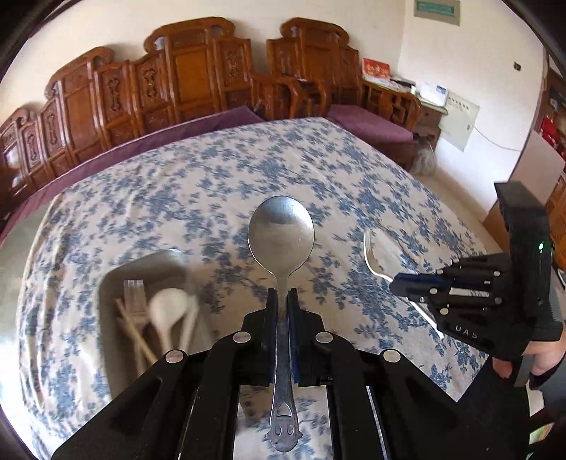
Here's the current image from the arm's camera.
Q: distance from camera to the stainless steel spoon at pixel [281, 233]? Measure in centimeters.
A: 14.5 centimeters
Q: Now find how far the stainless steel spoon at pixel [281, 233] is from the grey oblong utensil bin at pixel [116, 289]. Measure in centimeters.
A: 22.7 centimeters
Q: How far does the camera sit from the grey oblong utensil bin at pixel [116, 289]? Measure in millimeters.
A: 210 millimeters
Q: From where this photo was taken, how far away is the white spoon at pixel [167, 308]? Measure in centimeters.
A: 20.6 centimeters
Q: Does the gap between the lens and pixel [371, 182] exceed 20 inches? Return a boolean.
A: false
